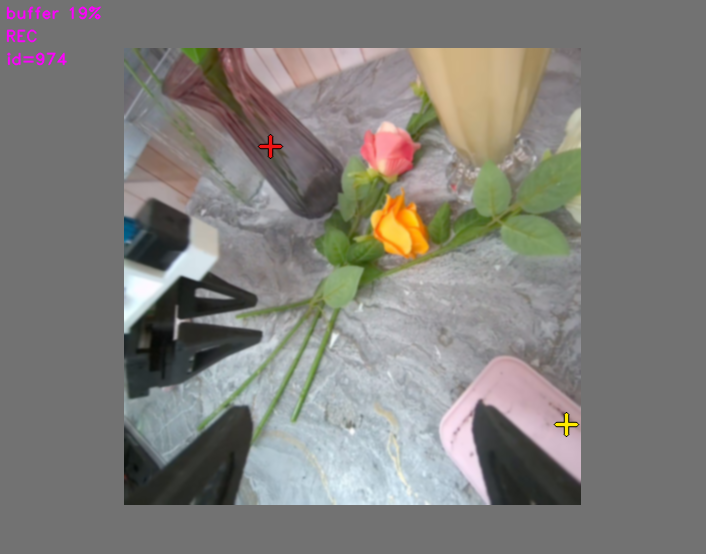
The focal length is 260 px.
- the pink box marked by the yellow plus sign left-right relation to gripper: Right.
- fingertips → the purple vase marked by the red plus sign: 31.1 centimetres.
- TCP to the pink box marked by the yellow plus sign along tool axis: 5.1 centimetres.
